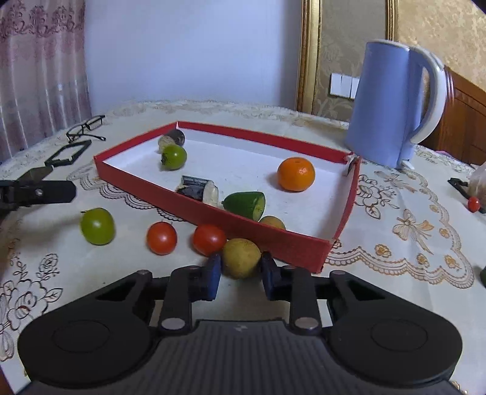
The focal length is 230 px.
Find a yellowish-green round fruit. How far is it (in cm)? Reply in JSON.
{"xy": [241, 258], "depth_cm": 12.9}
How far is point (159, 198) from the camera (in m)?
0.215
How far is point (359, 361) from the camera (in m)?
0.038
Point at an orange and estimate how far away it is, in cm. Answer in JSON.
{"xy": [296, 174], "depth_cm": 24.6}
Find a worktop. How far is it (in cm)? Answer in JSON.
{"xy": [395, 243], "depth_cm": 18.9}
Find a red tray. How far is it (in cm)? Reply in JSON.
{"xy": [273, 240], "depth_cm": 16.5}
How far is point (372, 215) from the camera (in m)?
0.227
